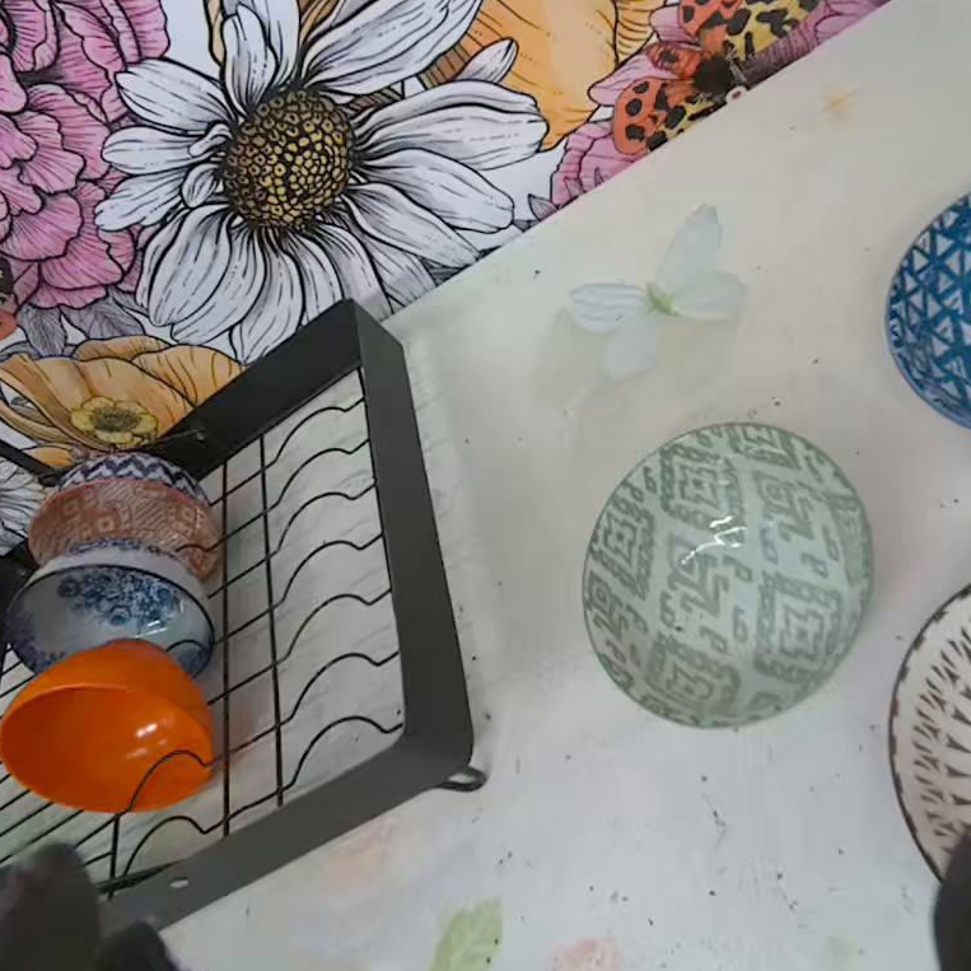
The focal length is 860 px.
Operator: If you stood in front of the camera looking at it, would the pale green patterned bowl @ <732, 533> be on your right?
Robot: no
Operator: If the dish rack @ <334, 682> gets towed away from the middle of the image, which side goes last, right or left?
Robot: right
